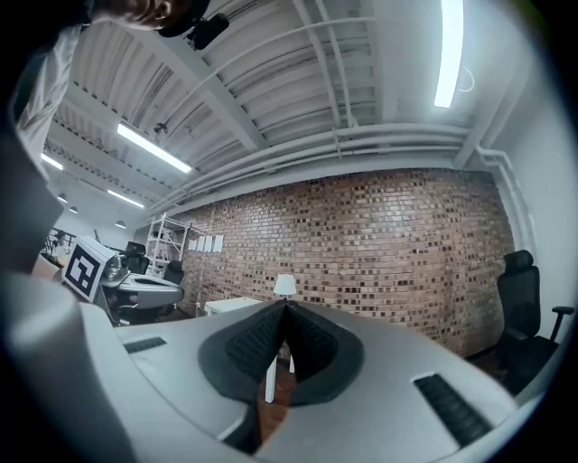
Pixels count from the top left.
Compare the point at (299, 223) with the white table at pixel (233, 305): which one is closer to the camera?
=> The white table at pixel (233, 305).
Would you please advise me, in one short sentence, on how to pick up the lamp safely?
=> Please hold it gently by its base or stem rather than by the shade, and mind any cord.
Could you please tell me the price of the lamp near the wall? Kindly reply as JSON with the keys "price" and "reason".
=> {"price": null, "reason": "I'm sorry, but the photo doesn't show what the lamp cost."}
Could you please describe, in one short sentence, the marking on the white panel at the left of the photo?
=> It has a bold black-and-white square pattern, resembling a printed marker.
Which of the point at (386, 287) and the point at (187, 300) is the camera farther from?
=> The point at (187, 300).
